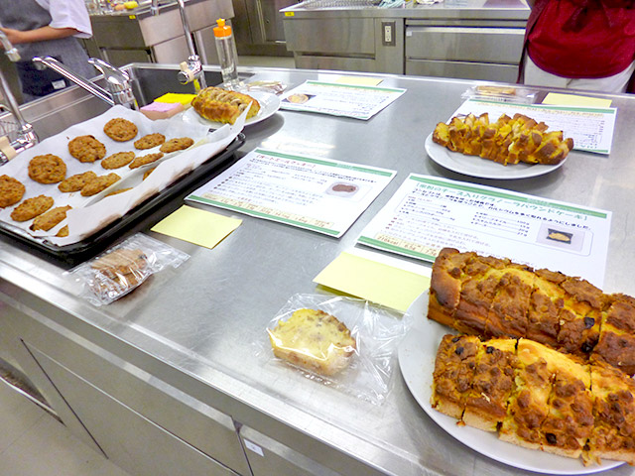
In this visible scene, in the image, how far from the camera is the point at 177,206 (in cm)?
100

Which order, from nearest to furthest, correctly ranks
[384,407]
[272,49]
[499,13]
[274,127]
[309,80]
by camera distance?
1. [384,407]
2. [274,127]
3. [309,80]
4. [499,13]
5. [272,49]

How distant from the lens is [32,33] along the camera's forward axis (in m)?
2.17

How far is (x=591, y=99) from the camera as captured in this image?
123 cm

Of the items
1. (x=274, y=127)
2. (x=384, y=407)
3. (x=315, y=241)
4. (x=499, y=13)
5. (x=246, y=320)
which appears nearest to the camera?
(x=384, y=407)

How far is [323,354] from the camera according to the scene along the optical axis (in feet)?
1.93

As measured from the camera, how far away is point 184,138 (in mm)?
1173

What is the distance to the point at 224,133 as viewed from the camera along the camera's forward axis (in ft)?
3.71

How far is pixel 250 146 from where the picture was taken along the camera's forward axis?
48.8 inches

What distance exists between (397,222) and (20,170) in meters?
1.03

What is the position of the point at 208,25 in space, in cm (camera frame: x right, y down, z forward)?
(-111, -217, 422)

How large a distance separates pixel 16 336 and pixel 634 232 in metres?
1.50

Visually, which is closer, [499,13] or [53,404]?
[53,404]

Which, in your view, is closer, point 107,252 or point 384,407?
point 384,407

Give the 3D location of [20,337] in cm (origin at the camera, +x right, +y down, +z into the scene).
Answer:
(-82, 27, 114)

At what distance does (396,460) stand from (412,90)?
1.27 metres

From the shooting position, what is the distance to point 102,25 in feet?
12.3

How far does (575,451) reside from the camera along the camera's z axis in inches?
17.3

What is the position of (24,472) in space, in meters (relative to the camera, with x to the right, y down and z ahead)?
(-1.08, 0.86, 1.52)

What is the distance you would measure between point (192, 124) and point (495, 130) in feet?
2.74

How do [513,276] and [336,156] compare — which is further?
[336,156]

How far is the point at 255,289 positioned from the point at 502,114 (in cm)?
84

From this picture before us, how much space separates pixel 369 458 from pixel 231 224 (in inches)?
22.3
